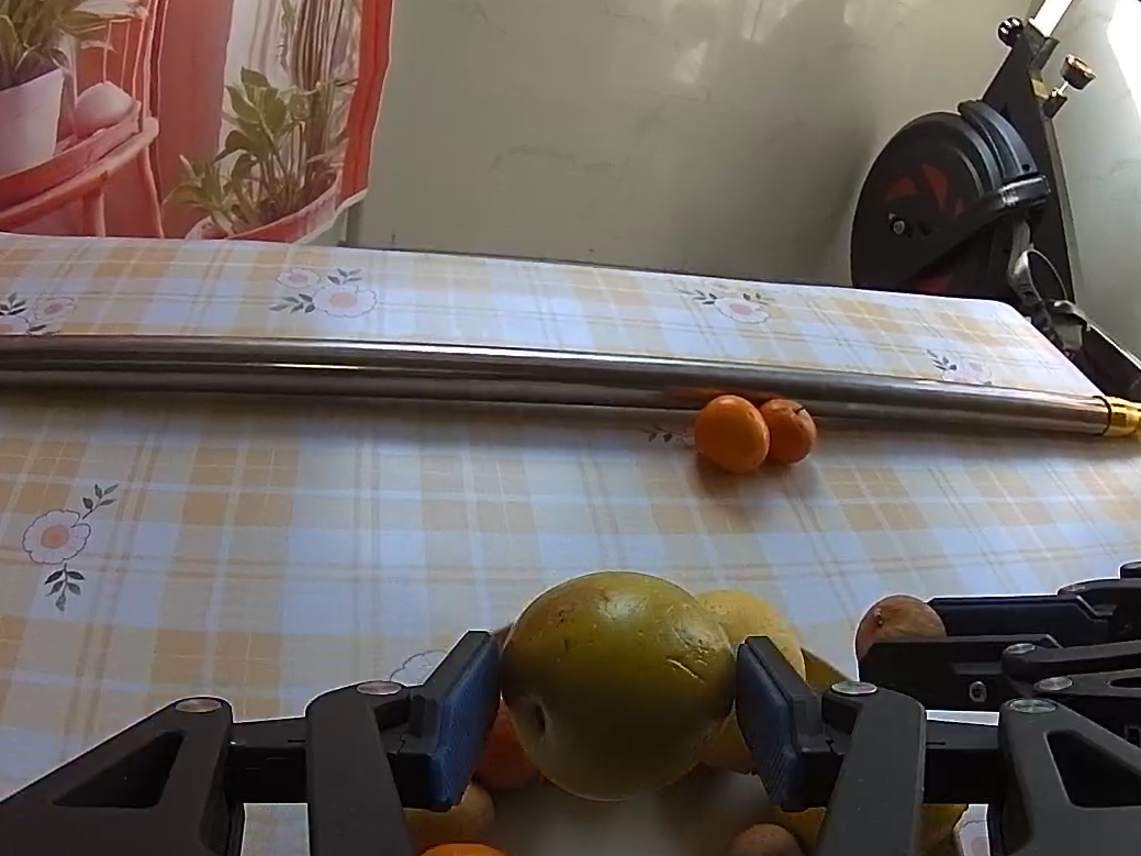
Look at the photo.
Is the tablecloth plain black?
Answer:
No, it isn't.
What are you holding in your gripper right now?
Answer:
I'm holding a round, greenish fruit between my two fingers.
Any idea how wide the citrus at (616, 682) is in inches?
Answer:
Something like 1.6 inches.
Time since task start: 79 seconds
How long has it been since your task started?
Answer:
79 seconds.
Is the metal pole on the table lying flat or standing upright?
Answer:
Lying flat.
